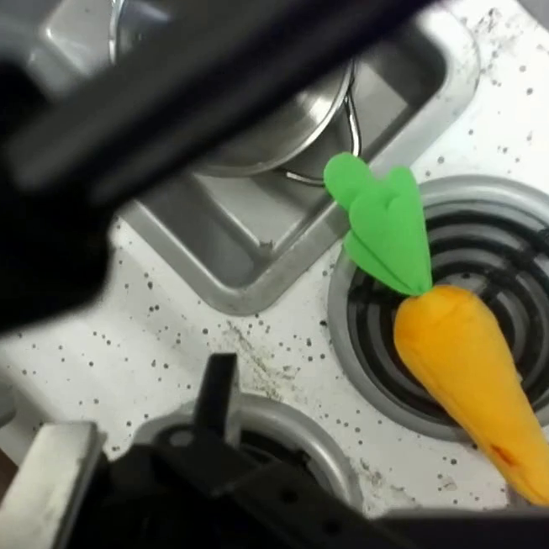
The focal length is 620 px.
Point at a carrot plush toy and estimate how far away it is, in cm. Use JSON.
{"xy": [453, 350], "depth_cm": 26.0}
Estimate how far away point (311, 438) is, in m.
0.332
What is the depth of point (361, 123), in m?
0.313
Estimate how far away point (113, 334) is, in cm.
35.6
